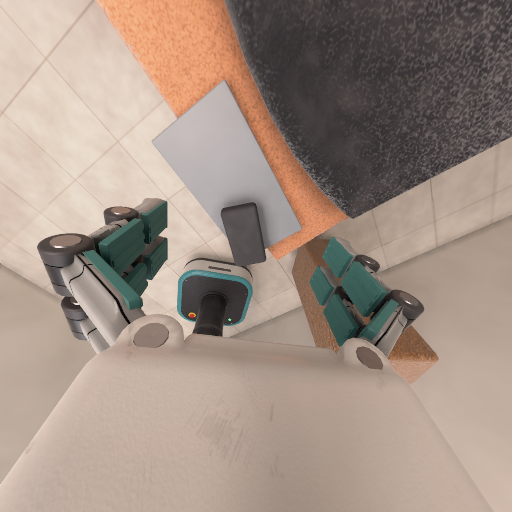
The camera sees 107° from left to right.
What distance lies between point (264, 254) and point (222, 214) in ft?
0.396

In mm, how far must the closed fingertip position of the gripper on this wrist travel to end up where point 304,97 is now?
229

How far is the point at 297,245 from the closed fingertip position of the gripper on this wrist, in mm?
308

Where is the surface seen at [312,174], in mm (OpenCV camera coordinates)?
(93, -134, 313)

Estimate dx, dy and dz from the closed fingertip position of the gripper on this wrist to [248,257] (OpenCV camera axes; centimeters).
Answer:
(-1.0, 1.0, 25.4)

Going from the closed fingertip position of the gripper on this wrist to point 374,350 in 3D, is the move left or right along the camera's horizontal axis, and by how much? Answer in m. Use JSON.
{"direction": "right", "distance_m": 0.044}

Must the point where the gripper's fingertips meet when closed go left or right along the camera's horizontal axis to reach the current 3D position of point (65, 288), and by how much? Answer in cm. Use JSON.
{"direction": "left", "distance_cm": 6.5}

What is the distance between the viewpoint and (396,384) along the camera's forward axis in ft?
0.165

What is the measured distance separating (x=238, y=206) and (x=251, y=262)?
0.400 feet

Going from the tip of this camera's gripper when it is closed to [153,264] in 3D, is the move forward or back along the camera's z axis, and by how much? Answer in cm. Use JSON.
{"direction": "back", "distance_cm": 2.4}

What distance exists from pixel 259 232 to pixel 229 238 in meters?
0.061

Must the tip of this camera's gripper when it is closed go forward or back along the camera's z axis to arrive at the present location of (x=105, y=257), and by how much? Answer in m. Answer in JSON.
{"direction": "back", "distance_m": 0.071}

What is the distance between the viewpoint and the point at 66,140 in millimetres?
907

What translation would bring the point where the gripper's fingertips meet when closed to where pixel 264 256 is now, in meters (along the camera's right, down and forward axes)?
(0.024, 0.008, 0.257)

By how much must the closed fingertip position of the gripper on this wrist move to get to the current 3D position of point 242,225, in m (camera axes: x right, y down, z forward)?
(-0.020, -0.052, 0.215)

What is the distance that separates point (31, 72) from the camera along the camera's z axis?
2.556 feet

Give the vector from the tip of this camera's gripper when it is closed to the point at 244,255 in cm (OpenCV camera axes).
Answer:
(-1.8, 0.6, 25.1)

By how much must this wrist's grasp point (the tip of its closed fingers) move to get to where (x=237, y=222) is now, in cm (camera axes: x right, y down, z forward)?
(-2.9, -5.7, 21.1)

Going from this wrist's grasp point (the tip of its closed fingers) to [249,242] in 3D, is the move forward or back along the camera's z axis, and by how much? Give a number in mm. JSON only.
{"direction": "forward", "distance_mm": 235}

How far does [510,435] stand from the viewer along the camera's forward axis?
0.675 m
